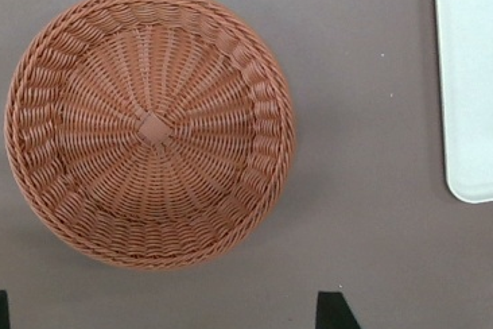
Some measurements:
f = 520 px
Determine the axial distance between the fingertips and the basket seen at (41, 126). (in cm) Approx. 39.5 centimetres
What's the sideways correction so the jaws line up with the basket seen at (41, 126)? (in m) 0.160 metres to the left
